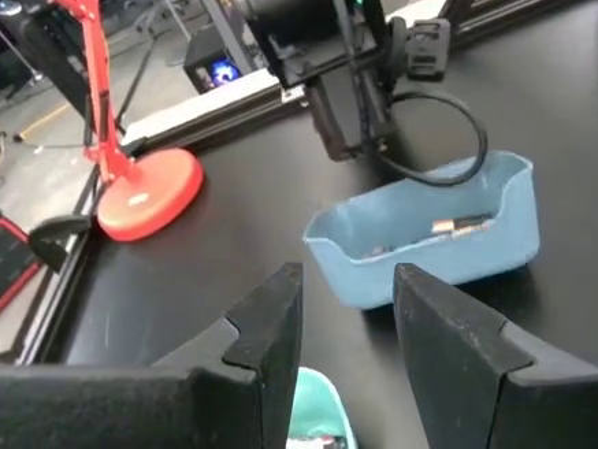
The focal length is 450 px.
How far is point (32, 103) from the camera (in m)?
4.96
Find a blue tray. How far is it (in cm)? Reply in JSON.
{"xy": [386, 216], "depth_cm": 35.0}
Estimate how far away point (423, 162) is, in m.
0.45
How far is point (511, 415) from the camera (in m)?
0.06
